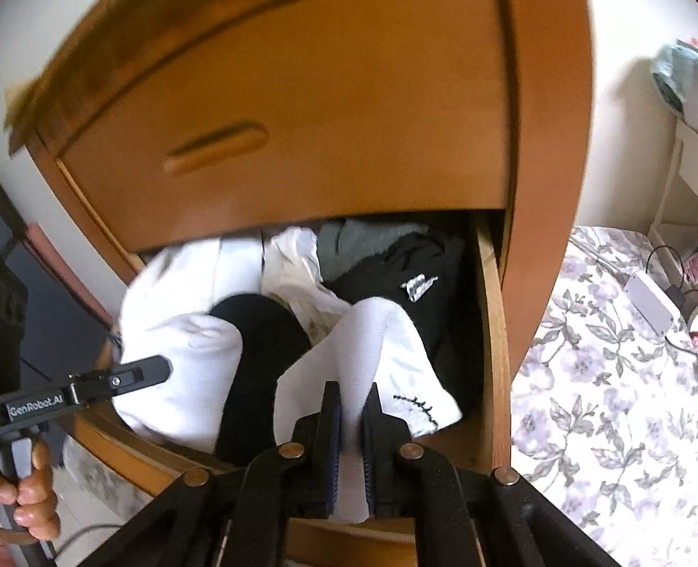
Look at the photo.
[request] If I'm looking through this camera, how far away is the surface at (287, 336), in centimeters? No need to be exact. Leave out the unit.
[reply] 21
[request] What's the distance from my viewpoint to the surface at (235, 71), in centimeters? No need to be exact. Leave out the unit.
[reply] 14
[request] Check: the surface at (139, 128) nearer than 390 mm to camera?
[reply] yes
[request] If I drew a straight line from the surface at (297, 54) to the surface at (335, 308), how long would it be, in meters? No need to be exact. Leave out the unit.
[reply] 0.16
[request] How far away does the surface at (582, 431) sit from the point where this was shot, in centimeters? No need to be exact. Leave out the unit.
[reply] 27
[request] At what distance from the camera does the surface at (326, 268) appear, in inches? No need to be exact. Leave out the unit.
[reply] 9
